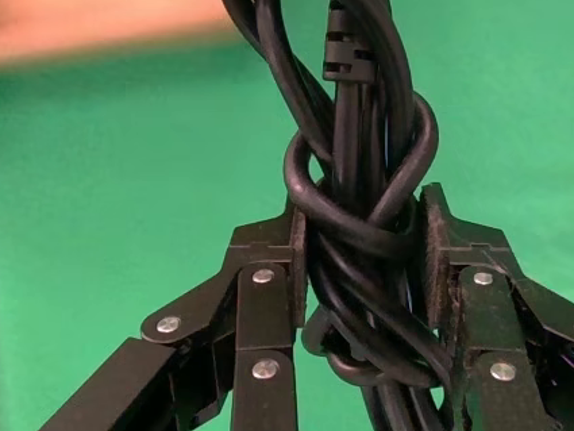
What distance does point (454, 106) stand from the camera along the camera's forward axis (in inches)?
12.30

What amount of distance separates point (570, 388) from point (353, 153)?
69 mm

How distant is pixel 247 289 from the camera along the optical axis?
4.57 inches

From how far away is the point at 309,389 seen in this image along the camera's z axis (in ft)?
1.171

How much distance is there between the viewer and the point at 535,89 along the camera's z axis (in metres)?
0.302

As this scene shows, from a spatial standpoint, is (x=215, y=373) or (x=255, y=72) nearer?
(x=215, y=373)

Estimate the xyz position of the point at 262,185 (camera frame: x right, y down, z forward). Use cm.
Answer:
(-1.4, -1.7, 34.5)

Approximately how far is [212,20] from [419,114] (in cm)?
20.9

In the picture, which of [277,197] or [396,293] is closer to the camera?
[396,293]

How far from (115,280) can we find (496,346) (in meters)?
0.318

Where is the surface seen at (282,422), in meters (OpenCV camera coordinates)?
(0.000, 0.030, 0.086)

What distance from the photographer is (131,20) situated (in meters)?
0.338

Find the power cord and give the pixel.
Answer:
(351, 97)

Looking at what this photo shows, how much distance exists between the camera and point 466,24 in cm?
30.4

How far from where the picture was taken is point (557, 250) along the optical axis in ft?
1.025

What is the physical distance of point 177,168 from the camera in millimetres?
358

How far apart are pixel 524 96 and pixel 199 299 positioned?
24.9cm
